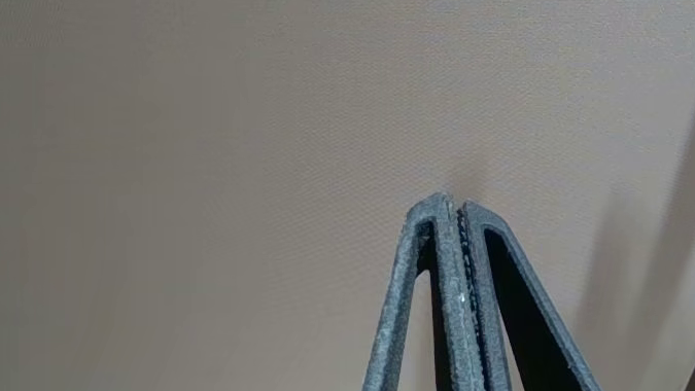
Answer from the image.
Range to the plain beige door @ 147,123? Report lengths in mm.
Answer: 434mm
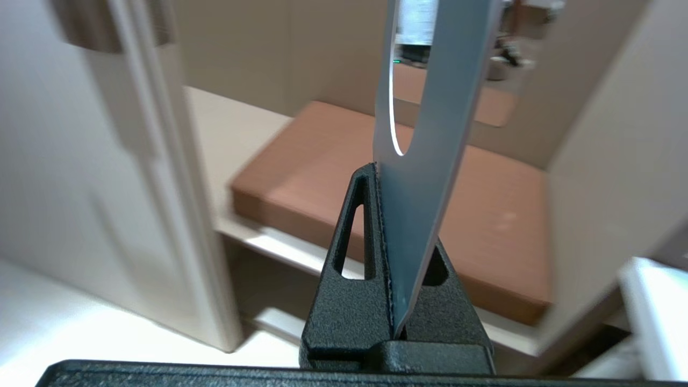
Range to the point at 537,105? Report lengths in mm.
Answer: 812mm
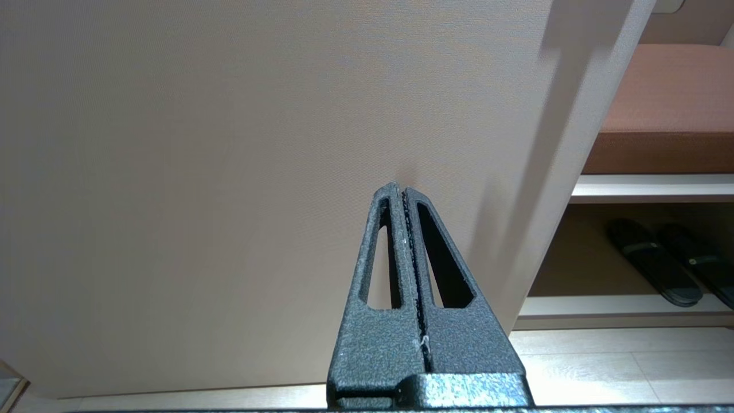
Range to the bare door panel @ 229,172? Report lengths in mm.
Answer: 444mm
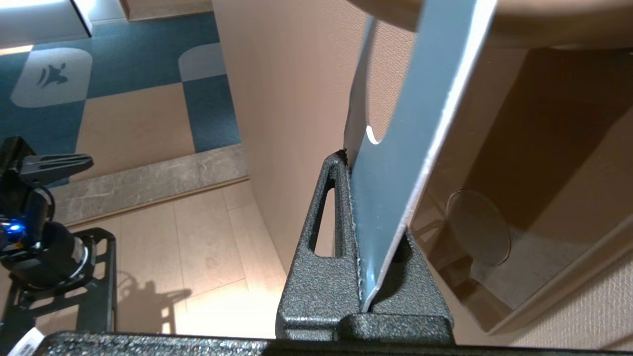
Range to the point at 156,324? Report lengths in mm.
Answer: 979mm
